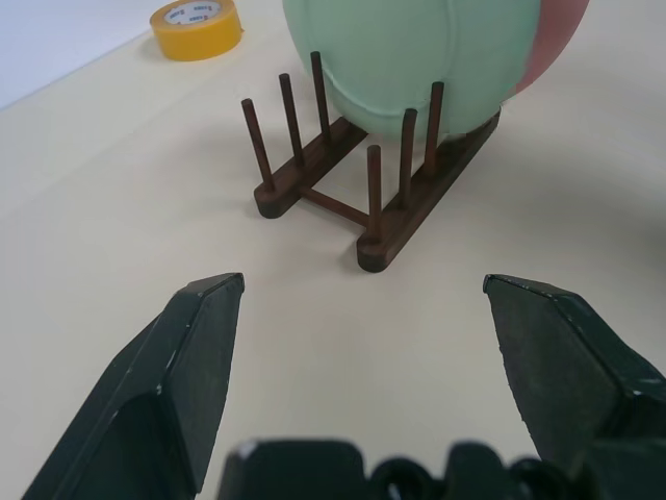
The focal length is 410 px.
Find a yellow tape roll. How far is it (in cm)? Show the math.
Location: (196, 27)
Edges: (152, 30), (242, 30)
Apparent span = 242 - 152 = 90 px
Physical span ≈ 10.8 cm
Depth = focal length · physical span / apparent span = 410 · 10.8 / 90 = 49.2 cm
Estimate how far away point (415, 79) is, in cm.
26.5
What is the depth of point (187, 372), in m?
0.07
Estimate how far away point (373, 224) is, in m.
0.26
